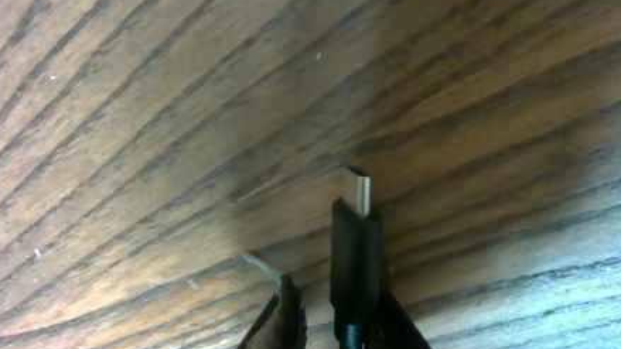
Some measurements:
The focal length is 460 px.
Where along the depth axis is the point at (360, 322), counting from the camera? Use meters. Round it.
0.09
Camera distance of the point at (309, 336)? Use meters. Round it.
0.11
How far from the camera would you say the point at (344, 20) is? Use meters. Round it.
0.07
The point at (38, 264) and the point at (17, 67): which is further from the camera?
point at (38, 264)
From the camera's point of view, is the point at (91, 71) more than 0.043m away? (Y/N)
Y
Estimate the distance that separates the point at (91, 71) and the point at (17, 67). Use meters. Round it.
0.02
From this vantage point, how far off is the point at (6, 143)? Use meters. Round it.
0.11
